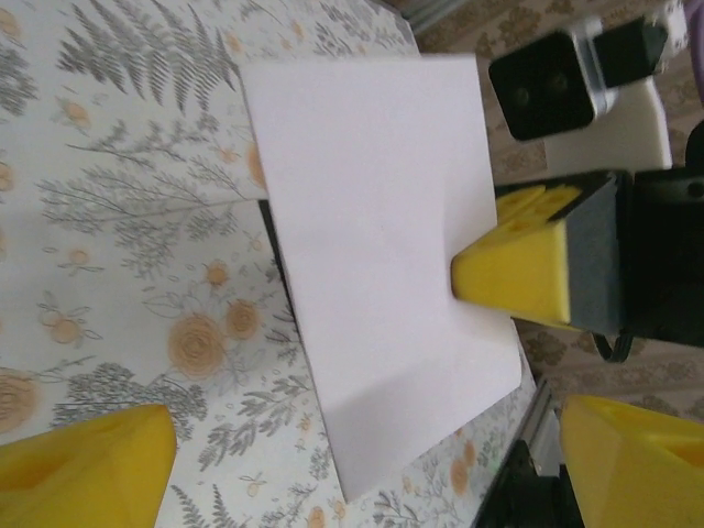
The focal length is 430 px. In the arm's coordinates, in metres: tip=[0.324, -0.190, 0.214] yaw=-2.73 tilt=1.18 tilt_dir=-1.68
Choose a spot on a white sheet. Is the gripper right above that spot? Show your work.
White sheet: pixel (375, 151)
Spot straight below the gripper: (54, 459)
Error right in the image ≈ 0.001 m
Error up in the image ≈ 0.076 m
Image right, in the arm's axes = (cos(yaw), sin(yaw)) = (cos(-2.73), sin(-2.73)) = (-0.916, -0.400)
Image up, in the arm's axes = (-sin(yaw), cos(yaw)) = (0.400, -0.916)
Move = error right × image right + error up × image up = 0.001 × (-0.916, -0.400) + 0.076 × (0.400, -0.916) = (0.029, -0.070) m
Goal = tip + move = (0.324, -0.190) + (0.029, -0.070) = (0.353, -0.260) m
Length of the move = √(0.029² + (-0.070)²) = 0.076 m
Lined up (within 0.02 m)? 0.076 ≥ 0.02, so no
